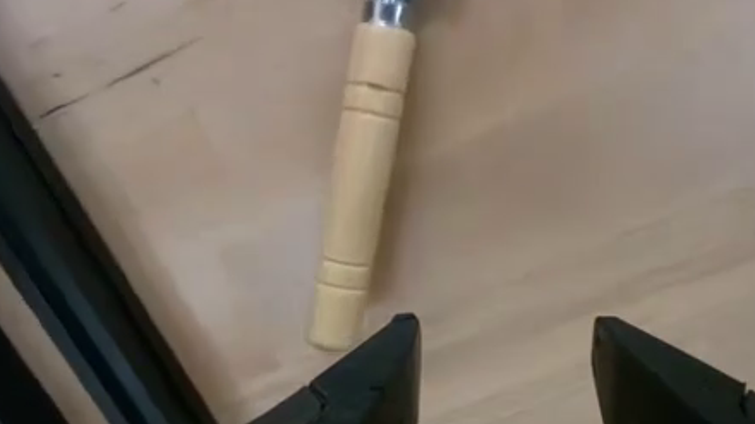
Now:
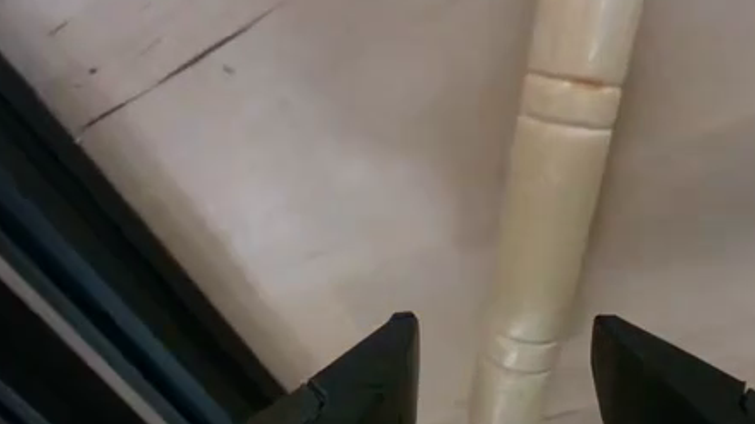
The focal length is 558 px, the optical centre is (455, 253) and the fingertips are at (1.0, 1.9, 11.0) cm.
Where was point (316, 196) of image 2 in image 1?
[210, 176]
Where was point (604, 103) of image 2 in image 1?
[394, 102]
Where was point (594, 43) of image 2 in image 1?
[384, 65]
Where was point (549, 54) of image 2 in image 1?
[357, 71]
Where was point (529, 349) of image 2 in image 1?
[349, 270]
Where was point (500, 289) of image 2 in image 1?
[327, 226]
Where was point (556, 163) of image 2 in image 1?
[362, 138]
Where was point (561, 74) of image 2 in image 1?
[365, 83]
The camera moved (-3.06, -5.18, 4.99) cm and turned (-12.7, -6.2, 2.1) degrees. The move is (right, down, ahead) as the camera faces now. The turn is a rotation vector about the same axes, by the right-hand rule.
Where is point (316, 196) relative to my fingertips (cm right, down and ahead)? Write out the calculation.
Match in image 1: (210, 176)
Lens distortion: small
Corrected for the turn = (210, 176) rotated by (12.7, 6.2, -2.1) degrees = (263, 58)
Disparity in y = 58 - 196 = -138 px
Pixels from centre = 58 - 253 = -195 px
Depth = (focal length · move down - pixels from centre · move ahead) / disparity = (558 · (-5.18) - (-195) · 4.99) / (-138) = (-2890.44 - (-973.05)) / (-138) = -1917.39 / (-138) = 13.9 cm
Right of the camera = (x - centre x) · depth / focal length = (316 - 455) · 13.9 / 558 = -3.5 cm
Down from the camera = (y - centre y) · depth / focal length = (196 - 253) · 13.9 / 558 = -1.4 cm
From the fingertips = (right, down, depth) - fingertips = (-3.5, -1.4, 13.9) - (1.0, 1.9, 11.0) = (-4.5, -3.3, 2.9) cm
Would closing now pinch that exact spot? no
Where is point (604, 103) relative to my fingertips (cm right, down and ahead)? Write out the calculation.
Match in image 1: (394, 102)
Lens distortion: small
Corrected for the turn = (394, 102) rotated by (12.7, 6.2, -2.1) degrees = (444, -39)
Disparity in x = 444 - 604 = -160 px
Pixels from centre = 444 - 455 = -11 px
Depth = (focal length · move right - pixels from centre · move ahead) / disparity = (558 · (-3.06) - (-11) · 4.99) / (-160) = (-1707.48 - (-54.89)) / (-160) = -1652.59 / (-160) = 10.3 cm
Right of the camera = (x - centre x) · depth / focal length = (604 - 455) · 10.3 / 558 = 2.8 cm
Down from the camera = (y - centre y) · depth / focal length = (103 - 253) · 10.3 / 558 = -2.8 cm
From the fingertips = (right, down, depth) - fingertips = (2.8, -2.8, 10.3) - (1.0, 1.9, 11.0) = (1.8, -4.7, -0.7) cm
Would closing now pinch that exact spot? no
